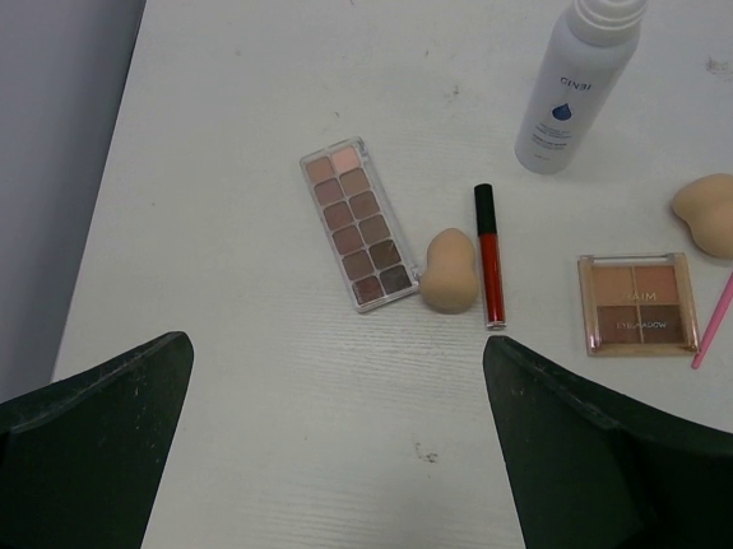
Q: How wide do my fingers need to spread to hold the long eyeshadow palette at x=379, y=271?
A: 5.1 cm
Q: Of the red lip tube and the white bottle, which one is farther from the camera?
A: the red lip tube
